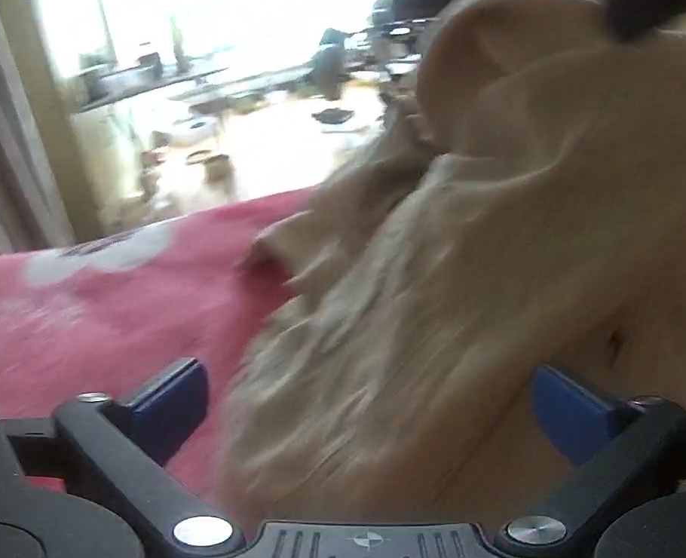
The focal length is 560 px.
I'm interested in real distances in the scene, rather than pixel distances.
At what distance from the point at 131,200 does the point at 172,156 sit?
435 mm

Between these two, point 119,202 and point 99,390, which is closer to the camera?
point 99,390

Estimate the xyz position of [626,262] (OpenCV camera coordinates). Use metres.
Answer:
(0.098, -0.004, 0.178)

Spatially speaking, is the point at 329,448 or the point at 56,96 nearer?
the point at 329,448

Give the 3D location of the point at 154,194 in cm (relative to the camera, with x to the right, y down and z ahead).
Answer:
(-74.4, -32.2, 211.0)

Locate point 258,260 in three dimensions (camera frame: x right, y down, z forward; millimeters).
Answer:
(-73, -16, 488)

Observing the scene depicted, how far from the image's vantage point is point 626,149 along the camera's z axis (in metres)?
0.18

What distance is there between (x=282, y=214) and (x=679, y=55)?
43.1 cm

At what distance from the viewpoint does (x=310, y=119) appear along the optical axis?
2.36 meters

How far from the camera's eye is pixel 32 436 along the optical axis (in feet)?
0.28

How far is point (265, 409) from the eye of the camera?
0.26 metres

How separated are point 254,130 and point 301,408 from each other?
2321mm

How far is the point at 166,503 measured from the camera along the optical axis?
2.71 inches

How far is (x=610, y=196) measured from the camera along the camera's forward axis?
184 millimetres

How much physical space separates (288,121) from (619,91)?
2.35 metres

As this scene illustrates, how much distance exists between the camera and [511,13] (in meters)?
0.23

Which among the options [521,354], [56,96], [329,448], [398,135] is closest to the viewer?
[521,354]

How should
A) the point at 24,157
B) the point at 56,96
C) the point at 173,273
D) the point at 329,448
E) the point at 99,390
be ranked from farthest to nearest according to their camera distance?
1. the point at 56,96
2. the point at 24,157
3. the point at 173,273
4. the point at 99,390
5. the point at 329,448

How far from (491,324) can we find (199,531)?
146mm

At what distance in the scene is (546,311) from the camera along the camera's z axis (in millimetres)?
182

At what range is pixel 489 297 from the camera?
0.20 metres

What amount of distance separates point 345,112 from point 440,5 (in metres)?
0.60
